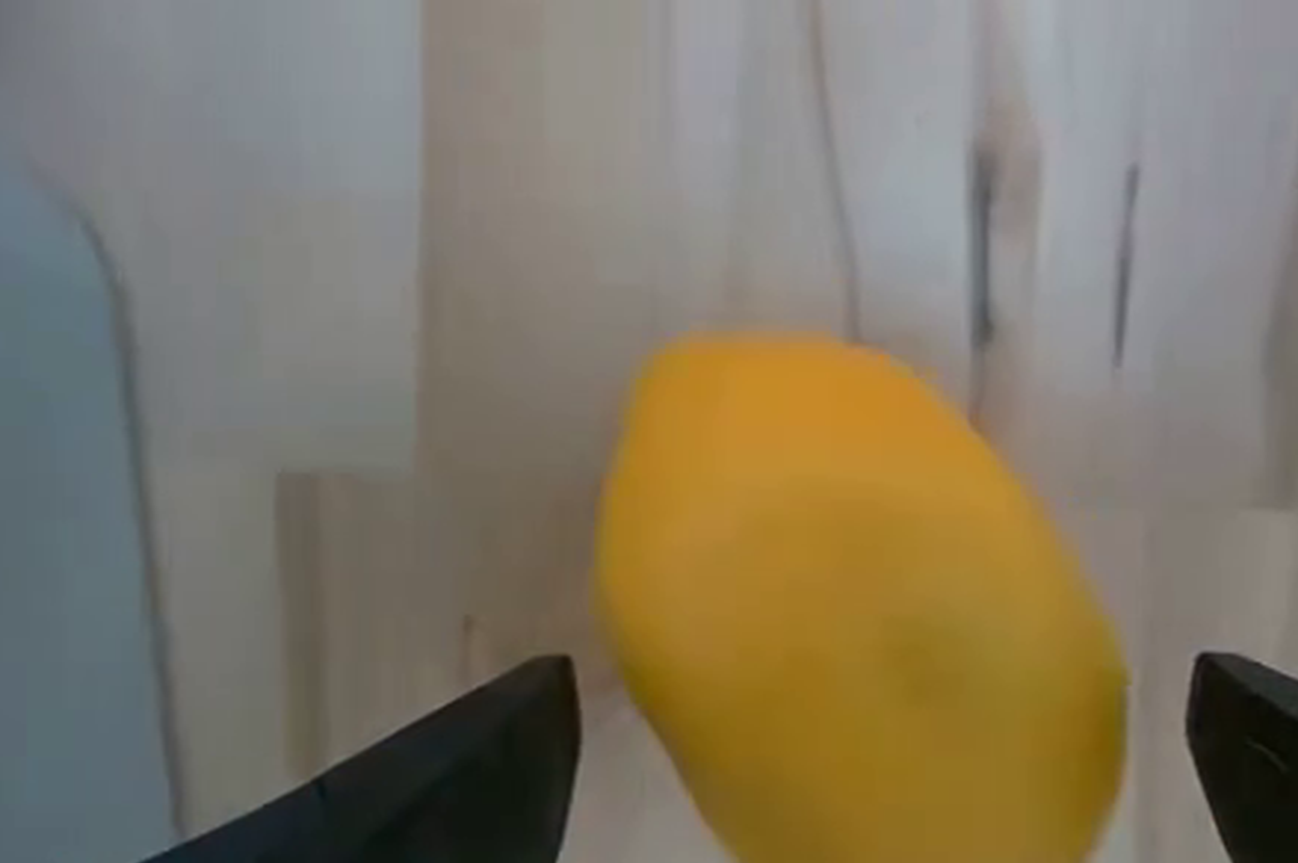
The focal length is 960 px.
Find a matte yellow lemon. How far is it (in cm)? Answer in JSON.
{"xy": [858, 630], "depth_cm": 9.7}
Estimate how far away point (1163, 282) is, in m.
0.145
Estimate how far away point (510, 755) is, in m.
0.086
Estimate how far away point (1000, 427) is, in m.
0.146
